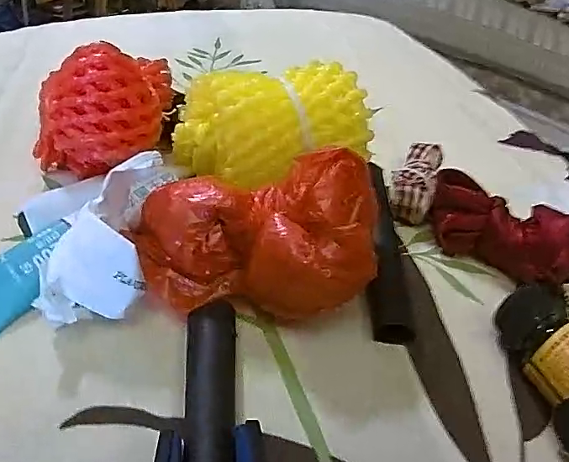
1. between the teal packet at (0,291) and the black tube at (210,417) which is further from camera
the teal packet
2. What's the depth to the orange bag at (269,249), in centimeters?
around 14.6cm
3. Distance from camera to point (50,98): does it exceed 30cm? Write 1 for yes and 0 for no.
0
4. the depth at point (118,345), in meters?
around 0.146m
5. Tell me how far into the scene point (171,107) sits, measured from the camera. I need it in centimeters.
around 22.1cm
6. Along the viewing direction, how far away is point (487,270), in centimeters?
around 19.6cm
